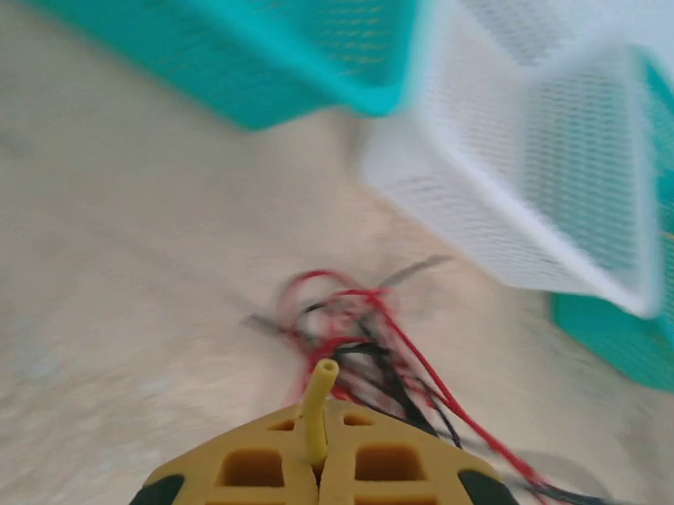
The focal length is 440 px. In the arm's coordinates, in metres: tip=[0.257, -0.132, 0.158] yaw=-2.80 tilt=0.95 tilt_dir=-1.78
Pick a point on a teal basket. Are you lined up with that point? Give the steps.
Teal basket: pixel (253, 41)
Going straight down, the gripper lands at: (138, 410)
Gap right in the picture: about -0.002 m
Gap up in the picture: about 0.134 m
Picture right, in the arm's axes = (cos(yaw), sin(yaw)) = (cos(-2.80), sin(-2.80)) = (-0.942, -0.335)
Picture up, in the arm's axes = (-sin(yaw), cos(yaw)) = (0.335, -0.942)
Move = gap right * picture right + gap up * picture up = -0.002 * (-0.942, -0.335) + 0.134 * (0.335, -0.942) = (0.047, -0.126) m
Target = tip + move = (0.257, -0.132) + (0.047, -0.126) = (0.304, -0.258) m
Distance to move = sqrt(0.047^2 + (-0.126)^2) = 0.134 m
Lined up (within 0.02 m)? 0.134 >= 0.02, so no
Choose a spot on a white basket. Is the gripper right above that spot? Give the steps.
White basket: pixel (516, 155)
Going straight down, the gripper lands at: (138, 410)
Gap right in the picture: about 0.347 m
Gap up in the picture: about 0.254 m
Picture right, in the arm's axes = (cos(yaw), sin(yaw)) = (cos(-2.80), sin(-2.80)) = (-0.942, -0.335)
Picture up, in the arm's axes = (-sin(yaw), cos(yaw)) = (0.335, -0.942)
Move = gap right * picture right + gap up * picture up = 0.347 * (-0.942, -0.335) + 0.254 * (0.335, -0.942) = (-0.242, -0.356) m
Target = tip + move = (0.257, -0.132) + (-0.242, -0.356) = (0.015, -0.488) m
Distance to move = sqrt((-0.242)^2 + (-0.356)^2) = 0.430 m
Lined up (within 0.02 m)? 0.430 >= 0.02, so no
